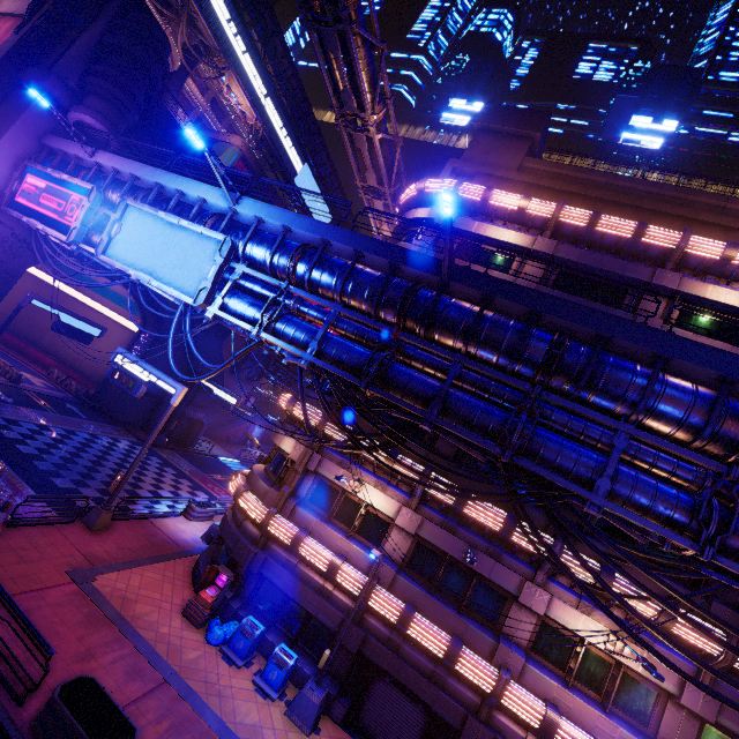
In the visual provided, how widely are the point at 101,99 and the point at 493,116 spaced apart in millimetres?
23050

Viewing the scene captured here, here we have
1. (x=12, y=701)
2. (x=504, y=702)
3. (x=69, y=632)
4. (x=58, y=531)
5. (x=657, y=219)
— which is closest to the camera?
(x=12, y=701)

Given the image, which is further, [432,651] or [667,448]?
[432,651]

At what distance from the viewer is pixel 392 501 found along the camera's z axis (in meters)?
15.2

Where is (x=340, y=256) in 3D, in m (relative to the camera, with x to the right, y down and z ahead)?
(-1.21, -4.61, 15.12)

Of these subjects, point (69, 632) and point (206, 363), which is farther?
point (206, 363)

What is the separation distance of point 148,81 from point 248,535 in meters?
28.1

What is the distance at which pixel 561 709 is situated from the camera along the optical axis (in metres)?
11.9

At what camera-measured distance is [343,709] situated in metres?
13.3

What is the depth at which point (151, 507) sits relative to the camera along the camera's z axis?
21.9 m

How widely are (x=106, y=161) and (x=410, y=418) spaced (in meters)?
20.7

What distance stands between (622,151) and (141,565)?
103693mm

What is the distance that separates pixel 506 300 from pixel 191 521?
21.8 m

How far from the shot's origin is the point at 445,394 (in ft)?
38.9

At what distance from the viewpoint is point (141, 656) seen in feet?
38.1

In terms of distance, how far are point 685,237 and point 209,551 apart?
25.8m

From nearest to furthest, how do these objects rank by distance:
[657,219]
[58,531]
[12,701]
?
1. [12,701]
2. [58,531]
3. [657,219]

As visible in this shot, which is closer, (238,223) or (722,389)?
(722,389)

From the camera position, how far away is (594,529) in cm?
1044

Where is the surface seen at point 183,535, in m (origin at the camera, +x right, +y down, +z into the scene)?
(-10.24, 9.09, 20.28)

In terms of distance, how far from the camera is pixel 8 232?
22.2 m

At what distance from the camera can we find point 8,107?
2134cm

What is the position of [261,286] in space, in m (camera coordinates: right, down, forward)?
(-4.79, -3.66, 16.39)
